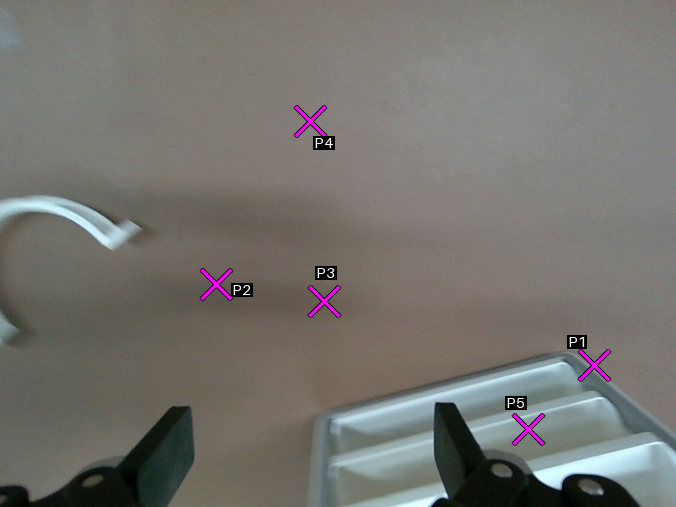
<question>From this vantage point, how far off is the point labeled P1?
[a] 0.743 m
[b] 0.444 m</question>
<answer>[b] 0.444 m</answer>
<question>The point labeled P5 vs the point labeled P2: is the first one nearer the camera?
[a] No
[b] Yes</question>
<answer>[b] Yes</answer>
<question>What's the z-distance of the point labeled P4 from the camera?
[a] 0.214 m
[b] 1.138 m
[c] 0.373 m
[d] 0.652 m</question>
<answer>[c] 0.373 m</answer>
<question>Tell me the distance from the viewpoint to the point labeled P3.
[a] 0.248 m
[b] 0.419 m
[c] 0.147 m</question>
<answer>[b] 0.419 m</answer>
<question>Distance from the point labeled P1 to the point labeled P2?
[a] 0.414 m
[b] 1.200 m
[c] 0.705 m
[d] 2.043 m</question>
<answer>[a] 0.414 m</answer>
